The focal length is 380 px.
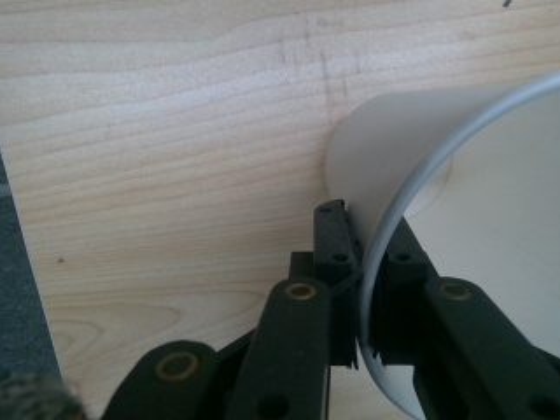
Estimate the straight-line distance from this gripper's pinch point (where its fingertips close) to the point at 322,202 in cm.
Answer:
7.7

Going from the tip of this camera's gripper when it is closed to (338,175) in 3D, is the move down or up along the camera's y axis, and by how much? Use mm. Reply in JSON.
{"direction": "up", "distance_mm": 22}

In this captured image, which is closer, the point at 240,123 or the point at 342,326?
the point at 342,326

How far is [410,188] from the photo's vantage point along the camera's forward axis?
0.239 ft

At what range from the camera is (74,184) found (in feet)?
0.592

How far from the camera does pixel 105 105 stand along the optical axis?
177 millimetres

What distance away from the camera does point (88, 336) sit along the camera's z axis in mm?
191

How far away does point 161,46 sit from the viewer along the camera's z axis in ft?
0.573

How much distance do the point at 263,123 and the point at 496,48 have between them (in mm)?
125

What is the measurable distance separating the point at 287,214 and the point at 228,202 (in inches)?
1.15

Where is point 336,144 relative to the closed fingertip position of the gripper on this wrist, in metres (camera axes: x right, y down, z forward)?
(0.007, -0.038, 0.064)

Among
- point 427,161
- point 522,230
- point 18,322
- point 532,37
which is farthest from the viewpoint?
point 18,322

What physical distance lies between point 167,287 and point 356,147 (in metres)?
0.114

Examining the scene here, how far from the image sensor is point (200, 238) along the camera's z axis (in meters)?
0.187

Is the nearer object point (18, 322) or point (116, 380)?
point (116, 380)

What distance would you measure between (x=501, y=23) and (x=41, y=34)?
0.215 m

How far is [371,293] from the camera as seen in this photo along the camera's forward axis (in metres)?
0.080

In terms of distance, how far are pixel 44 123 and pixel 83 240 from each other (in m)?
0.055

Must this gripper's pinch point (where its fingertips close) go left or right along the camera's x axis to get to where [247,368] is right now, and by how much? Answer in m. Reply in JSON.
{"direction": "left", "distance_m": 0.024}

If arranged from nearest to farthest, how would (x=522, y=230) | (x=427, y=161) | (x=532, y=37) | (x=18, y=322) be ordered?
1. (x=427, y=161)
2. (x=522, y=230)
3. (x=532, y=37)
4. (x=18, y=322)

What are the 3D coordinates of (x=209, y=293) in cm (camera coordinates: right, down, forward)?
(-3.4, 4.1, 19.1)

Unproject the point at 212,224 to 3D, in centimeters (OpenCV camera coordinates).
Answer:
(-3.2, 0.7, 18.7)

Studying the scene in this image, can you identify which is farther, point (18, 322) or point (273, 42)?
point (18, 322)

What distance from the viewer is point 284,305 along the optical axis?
0.069m

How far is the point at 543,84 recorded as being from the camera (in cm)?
6.6

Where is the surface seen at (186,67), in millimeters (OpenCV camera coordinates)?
(-42, -65, 176)

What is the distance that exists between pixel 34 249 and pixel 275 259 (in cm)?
11.1
